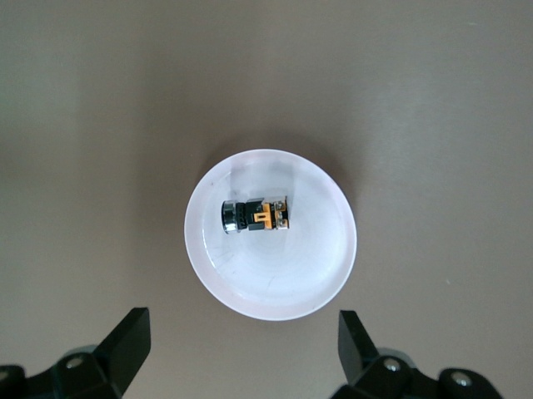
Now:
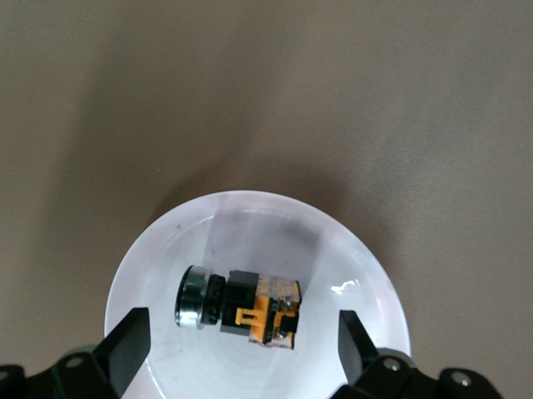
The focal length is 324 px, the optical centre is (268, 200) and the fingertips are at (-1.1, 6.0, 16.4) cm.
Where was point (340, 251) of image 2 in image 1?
[305, 172]
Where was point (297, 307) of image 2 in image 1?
[285, 205]
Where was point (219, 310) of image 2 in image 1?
[245, 218]
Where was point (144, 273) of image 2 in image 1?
[200, 217]
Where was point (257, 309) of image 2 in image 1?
[265, 211]
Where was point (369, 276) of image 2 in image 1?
[324, 181]
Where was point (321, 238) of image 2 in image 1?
[294, 168]
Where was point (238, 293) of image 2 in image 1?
[253, 206]
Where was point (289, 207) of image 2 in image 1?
[270, 155]
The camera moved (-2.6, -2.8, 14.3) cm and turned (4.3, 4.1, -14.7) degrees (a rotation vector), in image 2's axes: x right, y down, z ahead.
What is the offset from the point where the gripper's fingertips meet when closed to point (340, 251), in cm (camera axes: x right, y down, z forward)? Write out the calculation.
Same point in image 1: (305, 172)
Lens distortion: small
Corrected for the turn = (305, 172) rotated by (-4.3, -4.1, 14.7) degrees = (285, 203)
Disparity in x = 285 - 340 = -55 px
Pixels from centre = 285 - 268 = 17 px
Depth = (focal length × move right - pixels from centre × move ahead) / disparity = (324 × (-2.6) - 17 × 14.3) / (-55) = (-842.4 - 243.1) / (-55) = -1085.5 / (-55) = 19.7 cm
Right of the camera = (x - centre x) × depth / focal length = (340 - 268) × 19.7 / 324 = 4.4 cm
Down from the camera = (y - centre y) × depth / focal length = (251 - 200) × 19.7 / 324 = 3.1 cm
From the fingertips = (right, down, depth) - fingertips = (4.4, 3.1, 19.7) - (-1.1, 6.0, 16.4) = (5.5, -2.9, 3.3) cm
If I closed now, would that point be between the fingertips? no
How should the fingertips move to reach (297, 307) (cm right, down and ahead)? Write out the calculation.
Same point in image 1: (285, 205)
Lens distortion: small
Corrected for the turn = (285, 205) rotated by (-4.3, -4.1, 14.7) degrees = (257, 230)
Disparity in y = 230 - 307 = -77 px
Pixels from centre = 230 - 200 = 30 px
Depth = (focal length × move down - pixels from centre × move ahead) / disparity = (324 × (-2.8) - 30 × 14.3) / (-77) = (-907.2 - 429) / (-77) = -1336.2 / (-77) = 17.4 cm
Right of the camera = (x - centre x) × depth / focal length = (297 - 268) × 17.4 / 324 = 1.6 cm
Down from the camera = (y - centre y) × depth / focal length = (307 - 200) × 17.4 / 324 = 5.7 cm
From the fingertips = (right, down, depth) - fingertips = (1.6, 5.7, 17.4) - (-1.1, 6.0, 16.4) = (2.7, -0.3, 1.0) cm
If I closed now, would that point be between the fingertips? maybe
